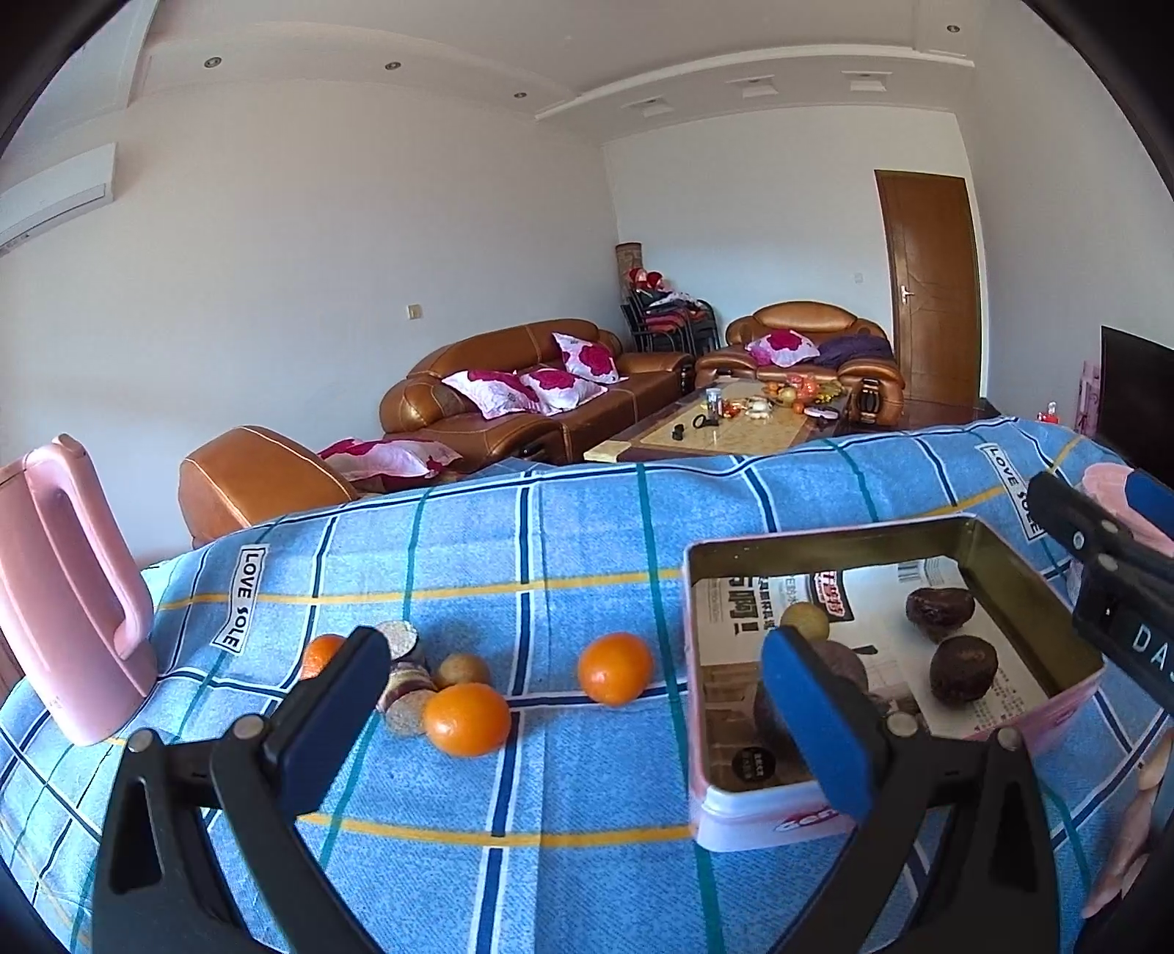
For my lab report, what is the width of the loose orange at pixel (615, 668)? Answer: 4 cm
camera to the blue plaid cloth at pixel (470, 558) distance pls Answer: 28 cm
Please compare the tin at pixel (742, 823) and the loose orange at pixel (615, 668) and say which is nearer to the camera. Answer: The tin
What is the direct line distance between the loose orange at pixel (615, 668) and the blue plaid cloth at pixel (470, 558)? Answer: 13 cm
